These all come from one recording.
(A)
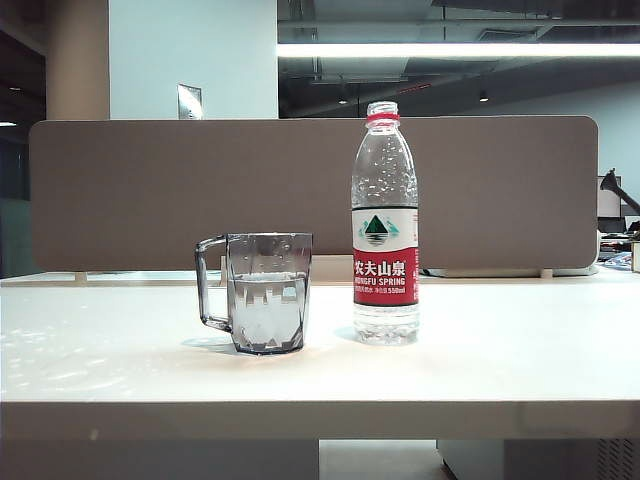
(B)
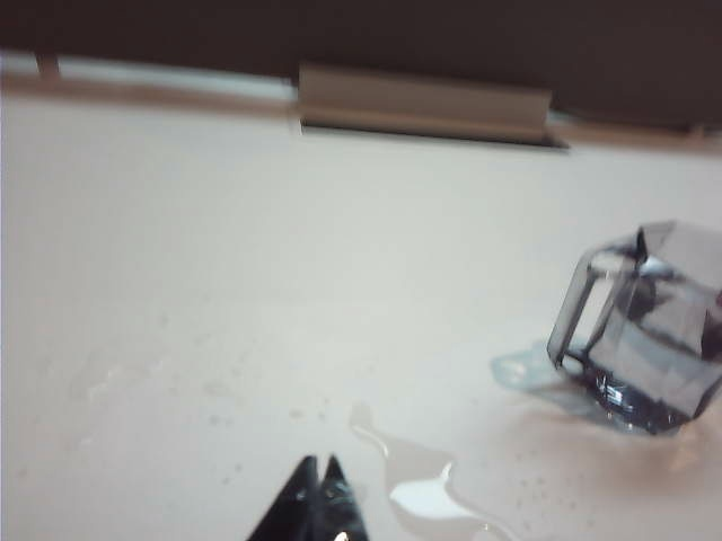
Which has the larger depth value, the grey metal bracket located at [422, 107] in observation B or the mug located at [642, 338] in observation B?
the grey metal bracket
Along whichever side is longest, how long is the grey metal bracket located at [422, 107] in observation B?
Estimated 37.5 cm.
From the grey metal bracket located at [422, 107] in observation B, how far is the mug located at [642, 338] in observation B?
They're about 53.9 cm apart.
